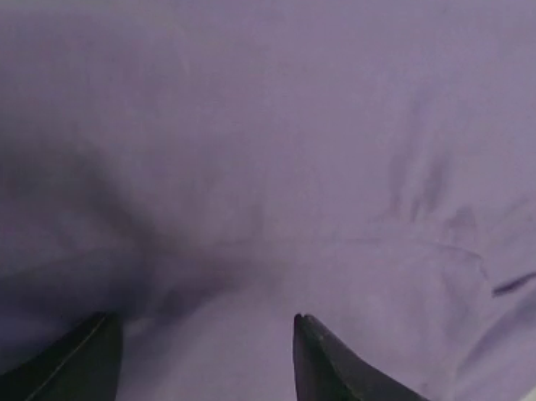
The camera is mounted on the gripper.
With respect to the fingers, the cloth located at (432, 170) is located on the right.
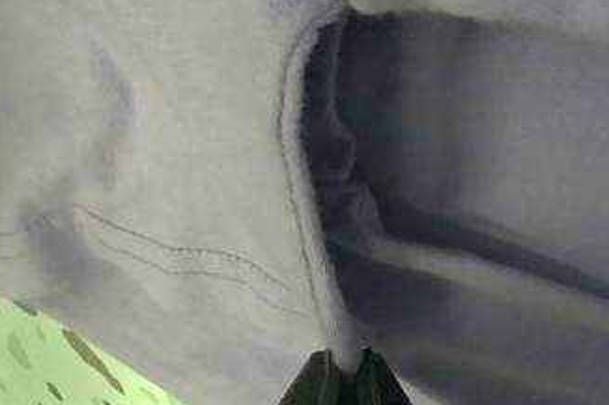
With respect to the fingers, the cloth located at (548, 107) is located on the right.
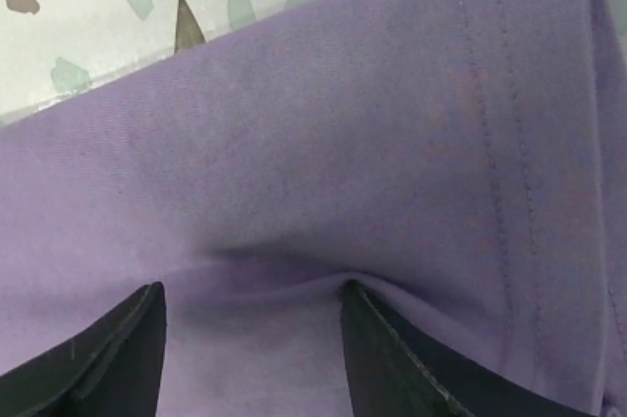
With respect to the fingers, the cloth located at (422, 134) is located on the right.
